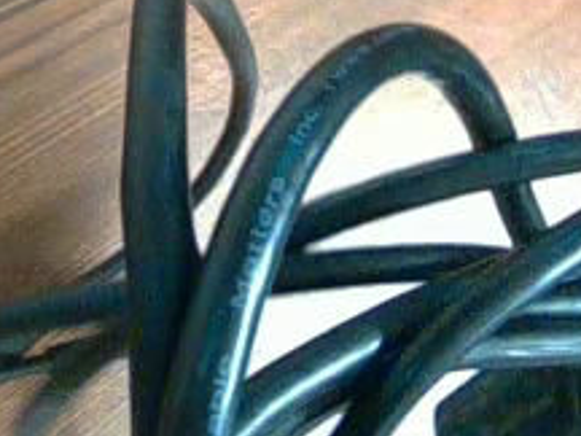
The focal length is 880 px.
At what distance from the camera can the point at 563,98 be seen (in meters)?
0.424

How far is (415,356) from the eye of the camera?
116mm

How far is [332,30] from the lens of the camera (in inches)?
14.08

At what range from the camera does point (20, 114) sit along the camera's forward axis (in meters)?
0.284

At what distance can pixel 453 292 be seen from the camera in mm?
121

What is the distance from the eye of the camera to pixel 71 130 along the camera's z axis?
29.3 centimetres

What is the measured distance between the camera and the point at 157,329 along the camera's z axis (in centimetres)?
8.3

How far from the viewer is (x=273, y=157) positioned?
0.093m
